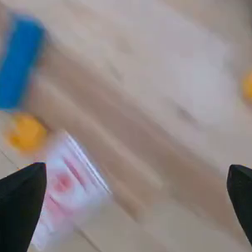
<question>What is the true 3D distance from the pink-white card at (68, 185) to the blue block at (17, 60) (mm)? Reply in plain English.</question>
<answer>A straight line from the pink-white card at (68, 185) to the blue block at (17, 60) would be 140 millimeters long.</answer>
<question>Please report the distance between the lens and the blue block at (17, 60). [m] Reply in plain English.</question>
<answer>In this image, the depth of the blue block at (17, 60) is roughly 0.277 meters.</answer>
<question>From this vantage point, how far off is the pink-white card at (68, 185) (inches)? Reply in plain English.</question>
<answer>Measured from the camera, the pink-white card at (68, 185) is 9.6 inches away.</answer>
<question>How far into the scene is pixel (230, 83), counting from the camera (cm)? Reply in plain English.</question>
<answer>The distance between the lens and pixel (230, 83) is 24.0 centimeters.</answer>
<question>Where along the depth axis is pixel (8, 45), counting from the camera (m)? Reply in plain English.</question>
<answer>In camera coordinates, pixel (8, 45) has a depth of 0.281 meters.</answer>
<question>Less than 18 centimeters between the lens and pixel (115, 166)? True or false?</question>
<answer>False.</answer>
